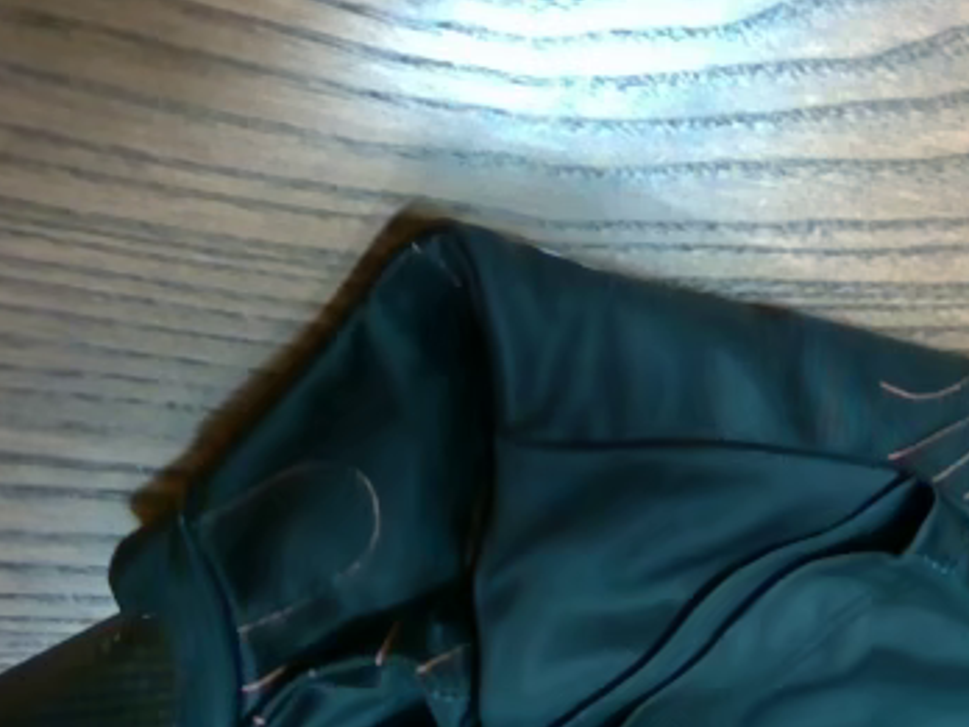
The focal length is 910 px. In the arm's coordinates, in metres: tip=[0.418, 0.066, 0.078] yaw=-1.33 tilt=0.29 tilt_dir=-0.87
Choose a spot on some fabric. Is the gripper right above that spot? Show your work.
Fabric: pixel (625, 569)
Spot straight below the gripper: (496, 394)
Error right in the picture ≈ 0.025 m
Error up in the picture ≈ -0.041 m
Picture right, in the arm's axes = (cos(yaw), sin(yaw)) = (cos(-1.33), sin(-1.33)) = (0.238, -0.971)
Picture up, in the arm's axes = (-sin(yaw), cos(yaw)) = (0.971, 0.238)
Move = error right × picture right + error up × picture up = 0.025 × (0.238, -0.971) + (-0.041) × (0.971, 0.238) = (-0.034, -0.034) m
Goal = tip + move = (0.418, 0.066) + (-0.034, -0.034) = (0.384, 0.032) m
Length of the move = √((-0.034)² + (-0.034)²) = 0.048 m
Lined up (within 0.02 m)? 0.048 ≥ 0.02, so no
